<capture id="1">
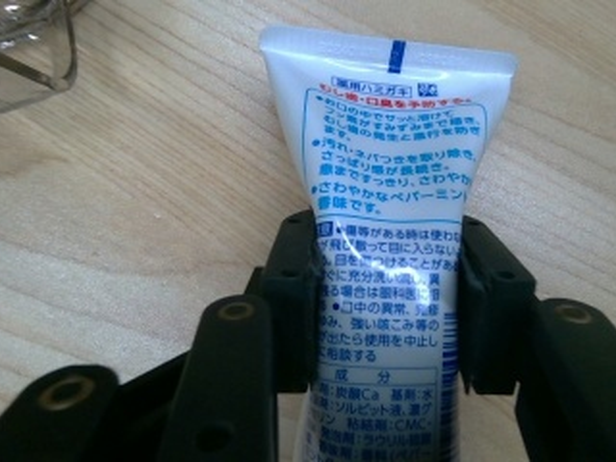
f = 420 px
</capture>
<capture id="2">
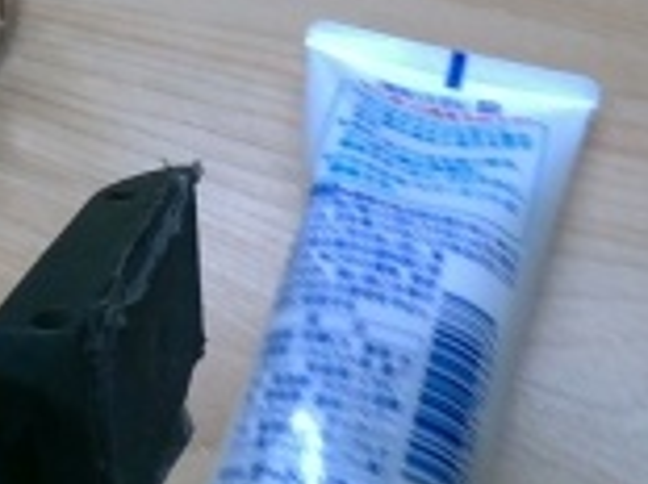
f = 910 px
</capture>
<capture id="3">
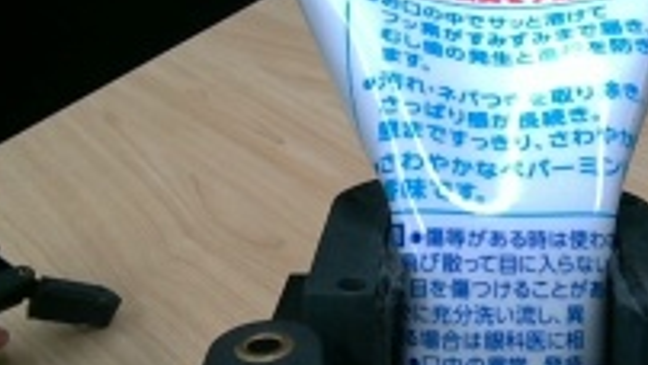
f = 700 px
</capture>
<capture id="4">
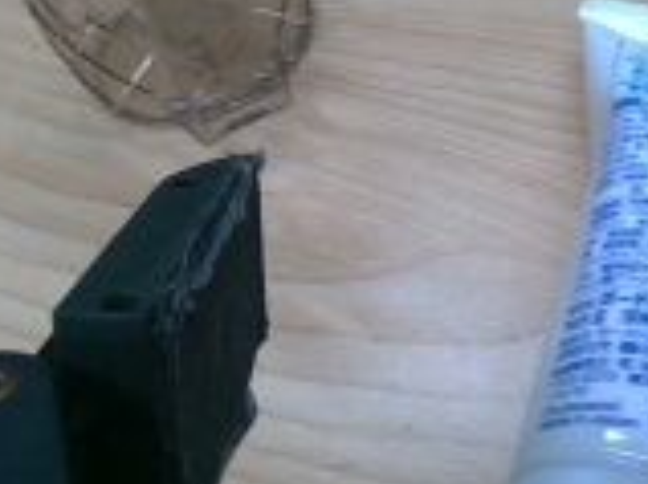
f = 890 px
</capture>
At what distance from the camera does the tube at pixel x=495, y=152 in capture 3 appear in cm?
9.0 cm

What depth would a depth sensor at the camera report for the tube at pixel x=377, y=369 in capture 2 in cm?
13.4 cm

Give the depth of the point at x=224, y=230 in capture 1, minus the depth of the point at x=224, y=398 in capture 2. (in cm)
-5.7 cm

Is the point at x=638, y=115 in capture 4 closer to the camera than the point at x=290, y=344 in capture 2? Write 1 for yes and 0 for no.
0

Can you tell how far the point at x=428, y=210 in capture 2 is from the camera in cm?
15.3 cm

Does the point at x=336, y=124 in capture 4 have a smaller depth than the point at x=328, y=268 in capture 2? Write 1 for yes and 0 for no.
0

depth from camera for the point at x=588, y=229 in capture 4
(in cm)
15.4 cm

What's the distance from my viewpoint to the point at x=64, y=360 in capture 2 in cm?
7.0 cm

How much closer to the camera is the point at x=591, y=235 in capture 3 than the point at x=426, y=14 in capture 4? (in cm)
15.9 cm

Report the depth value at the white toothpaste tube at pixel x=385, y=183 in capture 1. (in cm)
8.5 cm

